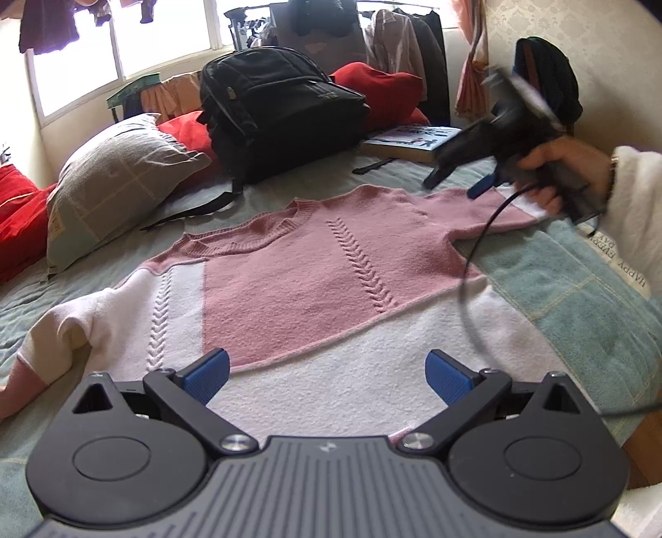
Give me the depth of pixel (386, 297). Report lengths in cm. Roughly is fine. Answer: 29
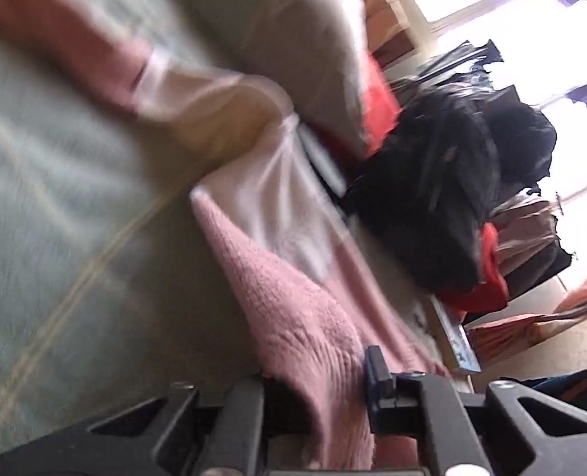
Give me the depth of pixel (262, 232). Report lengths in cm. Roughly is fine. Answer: 36
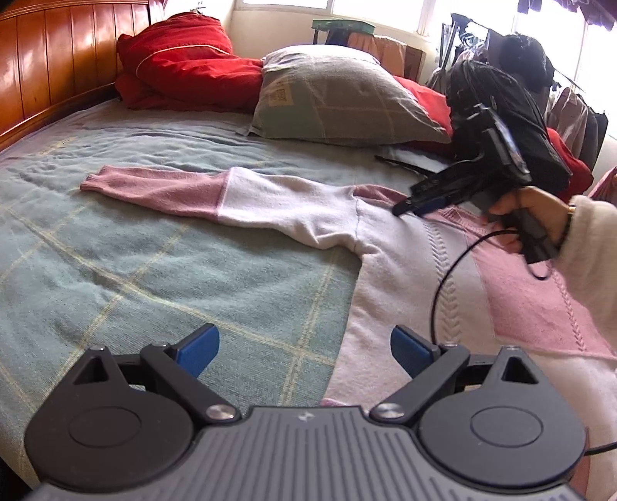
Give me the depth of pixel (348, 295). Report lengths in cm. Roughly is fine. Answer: 26
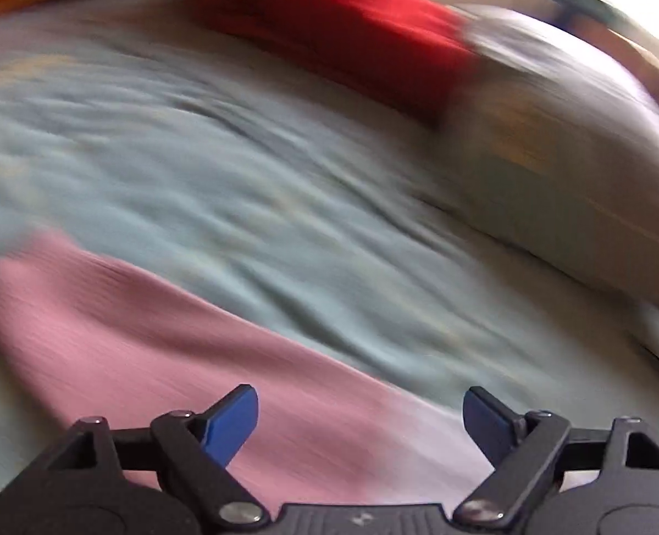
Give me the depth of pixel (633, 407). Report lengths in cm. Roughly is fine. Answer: 28
